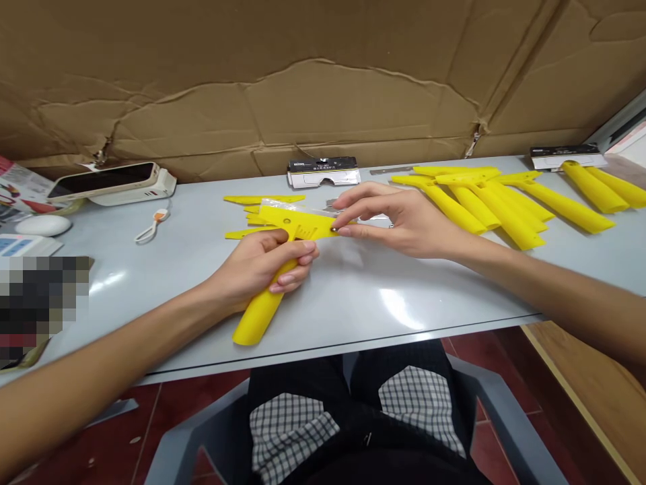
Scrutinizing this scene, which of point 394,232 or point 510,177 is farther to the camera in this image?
point 510,177

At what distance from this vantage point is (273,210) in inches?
8.50

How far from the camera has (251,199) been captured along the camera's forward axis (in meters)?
0.382

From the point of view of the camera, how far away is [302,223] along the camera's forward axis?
221mm

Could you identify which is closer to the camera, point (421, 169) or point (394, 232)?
point (394, 232)

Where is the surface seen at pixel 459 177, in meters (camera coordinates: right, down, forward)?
(0.218, -0.137, 0.320)

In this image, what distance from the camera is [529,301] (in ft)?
0.664

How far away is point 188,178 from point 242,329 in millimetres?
388

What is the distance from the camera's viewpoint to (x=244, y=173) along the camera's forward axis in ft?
1.420

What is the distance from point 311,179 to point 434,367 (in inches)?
20.82

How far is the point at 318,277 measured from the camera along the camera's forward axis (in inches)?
10.83

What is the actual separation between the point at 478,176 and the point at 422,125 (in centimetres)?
15.7

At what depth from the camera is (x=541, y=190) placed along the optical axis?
12.30 inches

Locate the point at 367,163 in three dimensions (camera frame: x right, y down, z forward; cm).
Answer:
(9.0, -20.7, 41.4)

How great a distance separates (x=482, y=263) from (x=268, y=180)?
1.264 ft

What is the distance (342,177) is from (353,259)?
0.644 feet

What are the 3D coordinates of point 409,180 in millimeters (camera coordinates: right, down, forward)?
(153, -146, 362)

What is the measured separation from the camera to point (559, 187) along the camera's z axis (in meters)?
0.336

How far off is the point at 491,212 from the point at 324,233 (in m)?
0.251

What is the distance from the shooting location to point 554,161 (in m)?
0.347
